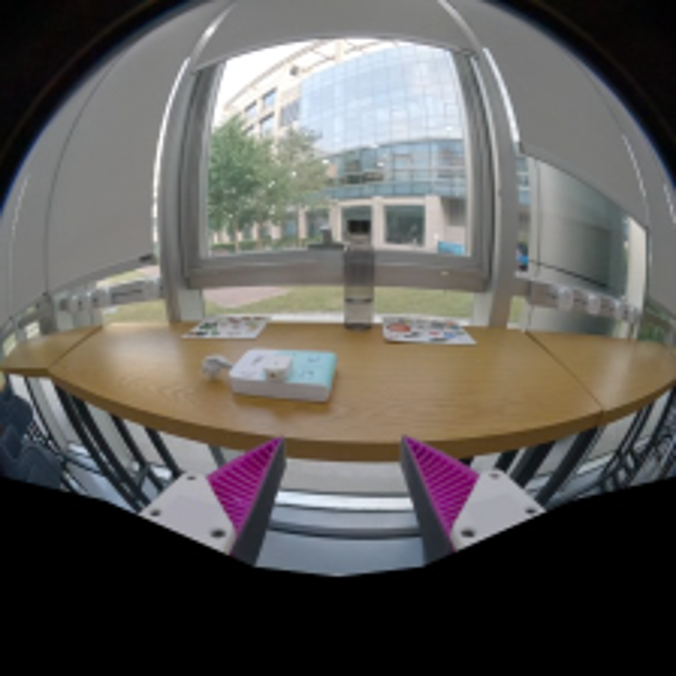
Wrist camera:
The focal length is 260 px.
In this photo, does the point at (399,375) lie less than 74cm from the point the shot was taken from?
Yep
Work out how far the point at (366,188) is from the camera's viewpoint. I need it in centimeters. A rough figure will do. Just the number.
65
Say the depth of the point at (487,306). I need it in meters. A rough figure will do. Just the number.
0.65
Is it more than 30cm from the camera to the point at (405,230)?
Yep
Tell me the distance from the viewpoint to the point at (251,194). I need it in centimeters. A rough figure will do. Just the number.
68
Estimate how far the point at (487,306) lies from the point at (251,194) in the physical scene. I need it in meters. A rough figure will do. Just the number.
0.76
